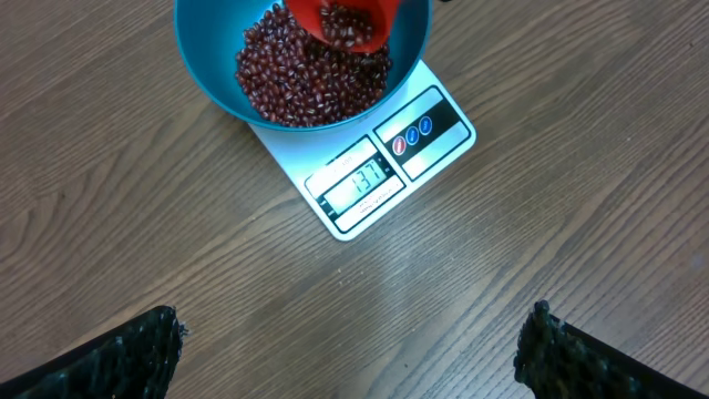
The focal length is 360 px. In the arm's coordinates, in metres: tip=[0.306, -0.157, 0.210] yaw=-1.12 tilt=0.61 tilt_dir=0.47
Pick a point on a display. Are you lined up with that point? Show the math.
Display: at (357, 176)
Where the gripper would land if it went straight down: (355, 278)
Offset right in the image ~ 0.000 m
Offset up in the image ~ 0.085 m
Image right, in the arm's axes = (cos(yaw), sin(yaw)) = (cos(-1.12), sin(-1.12)) = (0.436, -0.900)
Image up, in the arm's axes = (-sin(yaw), cos(yaw)) = (0.900, 0.436)
Move = offset right * image right + offset up * image up = 0.000 * (0.436, -0.900) + 0.085 * (0.900, 0.436) = (0.077, 0.037) m
New position = tip + move = (0.306, -0.157) + (0.077, 0.037) = (0.383, -0.120) m
Distance to move = sqrt(0.077**2 + 0.037**2) = 0.085 m
Lined up (within 0.02 m)? 0.085 >= 0.02, so no
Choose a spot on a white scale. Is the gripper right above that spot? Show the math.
White scale: at (439, 144)
Where the gripper would land if it went straight down: (355, 278)
Offset right in the image ~ 0.070 m
Offset up in the image ~ 0.114 m
Image right, in the arm's axes = (cos(yaw), sin(yaw)) = (cos(-1.12), sin(-1.12)) = (0.436, -0.900)
Image up, in the arm's axes = (-sin(yaw), cos(yaw)) = (0.900, 0.436)
Move = offset right * image right + offset up * image up = 0.070 * (0.436, -0.900) + 0.114 * (0.900, 0.436) = (0.133, -0.013) m
New position = tip + move = (0.306, -0.157) + (0.133, -0.013) = (0.439, -0.170) m
Distance to move = sqrt(0.133**2 + (-0.013)**2) = 0.134 m
Lined up (within 0.02 m)? 0.134 >= 0.02, so no
